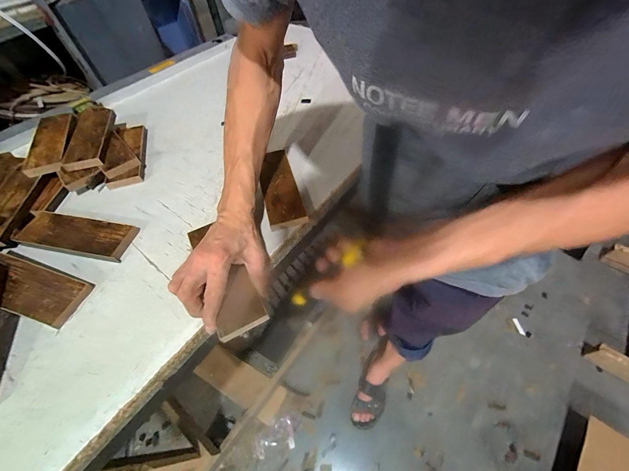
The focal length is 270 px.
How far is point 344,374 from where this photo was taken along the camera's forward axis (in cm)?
101.9

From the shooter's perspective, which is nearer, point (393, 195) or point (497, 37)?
point (497, 37)

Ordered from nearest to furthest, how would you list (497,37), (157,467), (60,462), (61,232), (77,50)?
(497,37), (60,462), (61,232), (157,467), (77,50)

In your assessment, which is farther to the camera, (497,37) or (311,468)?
(311,468)

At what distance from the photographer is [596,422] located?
2.626ft

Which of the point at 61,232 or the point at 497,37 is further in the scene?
the point at 61,232

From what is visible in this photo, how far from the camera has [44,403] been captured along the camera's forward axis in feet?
0.942

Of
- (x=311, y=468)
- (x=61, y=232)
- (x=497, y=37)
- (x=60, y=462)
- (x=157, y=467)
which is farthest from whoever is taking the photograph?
(x=311, y=468)

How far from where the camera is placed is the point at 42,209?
1.467ft

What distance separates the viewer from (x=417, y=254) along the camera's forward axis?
0.895ft

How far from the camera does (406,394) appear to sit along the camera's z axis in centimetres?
94.9

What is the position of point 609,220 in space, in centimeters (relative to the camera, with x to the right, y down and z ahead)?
(24.0, -1.3, 21.7)

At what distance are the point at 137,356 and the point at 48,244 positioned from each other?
0.782 feet

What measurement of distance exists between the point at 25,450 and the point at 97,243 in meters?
0.242

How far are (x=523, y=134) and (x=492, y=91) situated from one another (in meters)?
0.049

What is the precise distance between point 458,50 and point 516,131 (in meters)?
0.075

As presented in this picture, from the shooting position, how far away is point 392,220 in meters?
0.408

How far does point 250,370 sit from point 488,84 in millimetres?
1060

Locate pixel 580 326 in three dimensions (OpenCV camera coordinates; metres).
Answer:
(1.043, 0.357, 1.042)

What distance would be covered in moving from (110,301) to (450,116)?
0.443 m

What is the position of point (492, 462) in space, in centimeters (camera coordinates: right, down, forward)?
(55.0, 70.2, 82.0)

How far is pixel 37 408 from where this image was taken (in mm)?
286

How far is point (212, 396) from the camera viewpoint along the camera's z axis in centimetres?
94.8
